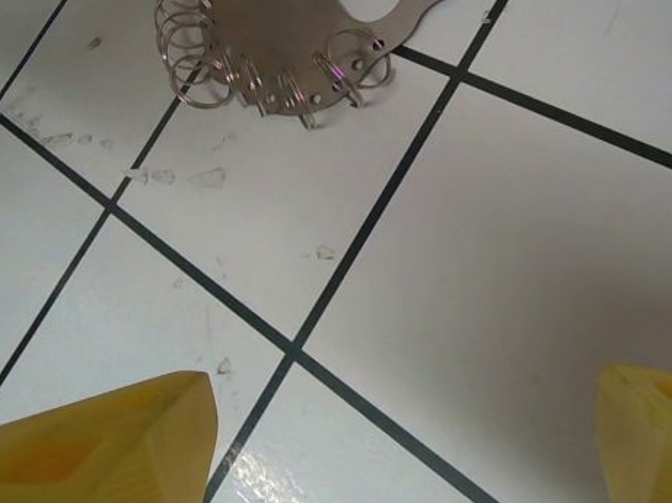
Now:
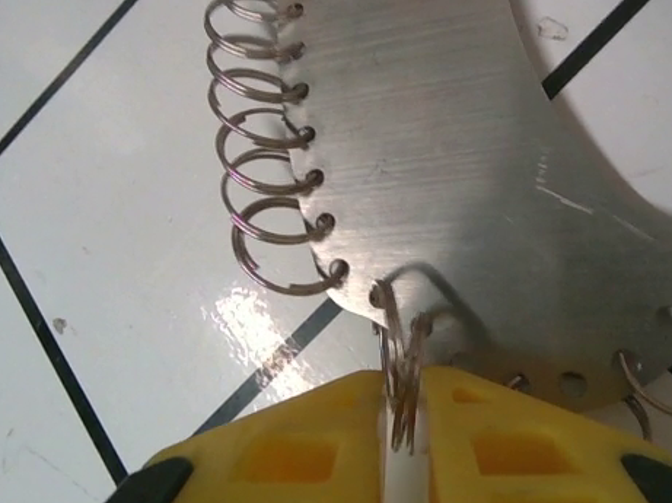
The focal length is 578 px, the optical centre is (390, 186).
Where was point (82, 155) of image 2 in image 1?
[48, 393]
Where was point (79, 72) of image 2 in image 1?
[38, 332]
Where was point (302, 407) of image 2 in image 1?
on the gripper
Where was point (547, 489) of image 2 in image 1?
on the gripper
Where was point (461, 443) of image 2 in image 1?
on the gripper
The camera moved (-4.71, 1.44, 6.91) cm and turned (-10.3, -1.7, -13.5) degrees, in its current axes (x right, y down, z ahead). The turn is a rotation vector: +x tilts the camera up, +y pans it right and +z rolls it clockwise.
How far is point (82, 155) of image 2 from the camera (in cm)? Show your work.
In image 1: (48, 393)
Lens distortion: small
Without the rotation = (48, 393) rotated by (10.3, 1.7, 13.5) degrees = (57, 202)
Parallax in y = 202 − 155 = 47 px
Pixels from centre = 202 − 186 = 16 px
Depth = (focal length × move down − pixels from centre × move ahead) / parallax = (578 × 1.44 − 16 × 6.91) / 47 = (832.32 − 110.56) / 47 = 721.76 / 47 = 15.4 cm
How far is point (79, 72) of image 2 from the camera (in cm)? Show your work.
In image 1: (38, 332)
Lens distortion: small
Without the rotation = (38, 332) rotated by (10.3, 1.7, 13.5) degrees = (55, 144)
Parallax in y = 144 − 72 = 72 px
Pixels from centre = 144 − 186 = -42 px
Depth = (focal length × move down − pixels from centre × move ahead) / parallax = (578 × 1.44 − (-42) × 6.91) / 72 = (832.32 − (-290.22)) / 72 = 1122.54 / 72 = 15.6 cm
